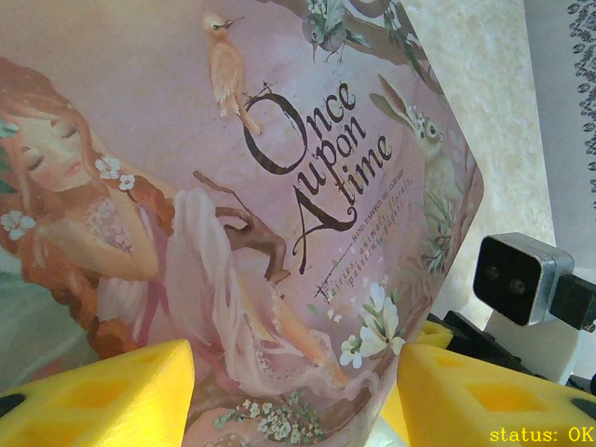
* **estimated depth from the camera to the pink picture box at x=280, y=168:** 0.121 m.
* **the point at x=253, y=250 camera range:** 0.112 m.
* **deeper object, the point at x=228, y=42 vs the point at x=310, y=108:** The point at x=310, y=108.
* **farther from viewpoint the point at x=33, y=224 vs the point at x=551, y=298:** The point at x=551, y=298.
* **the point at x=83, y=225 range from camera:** 0.083 m.
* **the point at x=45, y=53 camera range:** 0.081 m.
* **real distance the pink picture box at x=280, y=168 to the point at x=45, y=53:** 0.068 m.
